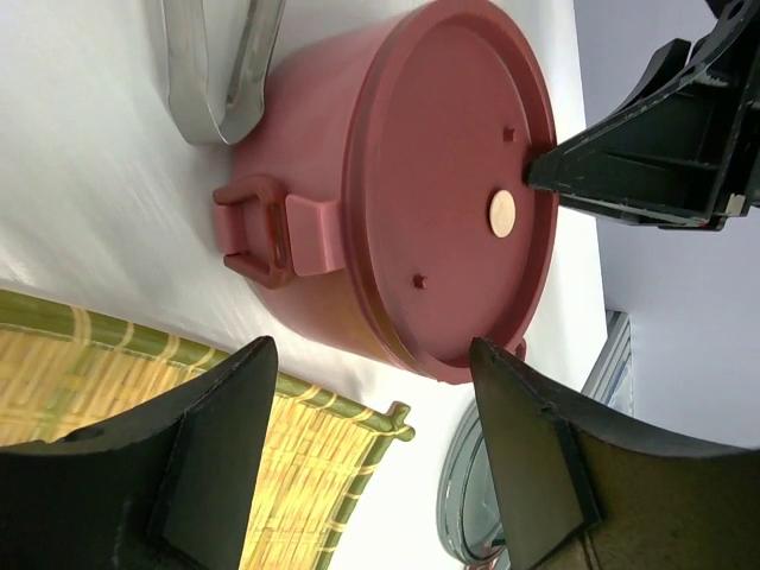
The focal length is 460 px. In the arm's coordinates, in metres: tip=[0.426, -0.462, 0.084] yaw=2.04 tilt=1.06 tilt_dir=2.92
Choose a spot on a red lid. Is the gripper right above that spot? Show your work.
Red lid: pixel (453, 236)
Spot straight below the gripper: (362, 346)
Gap right in the picture ≈ 0.046 m
Gap up in the picture ≈ 0.035 m
Picture right, in the arm's axes = (cos(yaw), sin(yaw)) = (cos(2.04), sin(2.04)) = (-0.452, 0.892)
Picture up, in the arm's axes = (-sin(yaw), cos(yaw)) = (-0.892, -0.452)
Move = gap right × picture right + gap up × picture up = 0.046 × (-0.452, 0.892) + 0.035 × (-0.892, -0.452) = (-0.052, 0.025) m
New position = tip + move = (0.426, -0.462) + (-0.052, 0.025) = (0.374, -0.437) m
Distance to move = √((-0.052)² + 0.025²) = 0.058 m
Lined up (within 0.02 m)? 0.058 ≥ 0.02, so no
